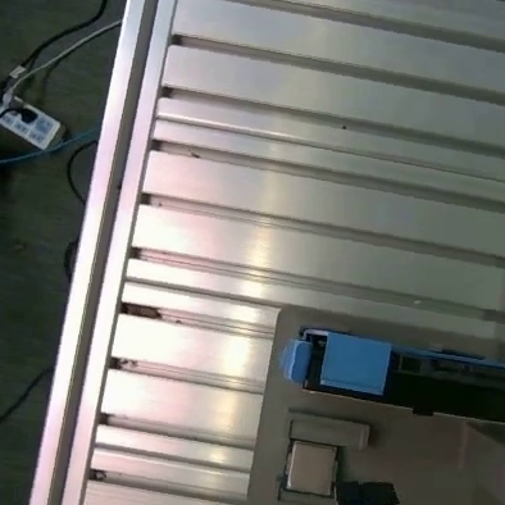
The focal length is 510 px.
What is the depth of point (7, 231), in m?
1.186
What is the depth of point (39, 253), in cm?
118.7
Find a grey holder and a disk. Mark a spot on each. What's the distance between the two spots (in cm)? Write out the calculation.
Grey holder: at (486, 469), depth ≈ 30.4 cm
Disk: at (433, 382), depth ≈ 20.9 cm
Difference across the image ≈ 8.4 cm
Depth difference = 30.4 - 20.9 = 9.5 cm
Distance = sqrt(difference across the image^2 + depth difference^2) = sqrt(8.4^2 + 9.5^2) = 12.7 cm
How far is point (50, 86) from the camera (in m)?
1.209
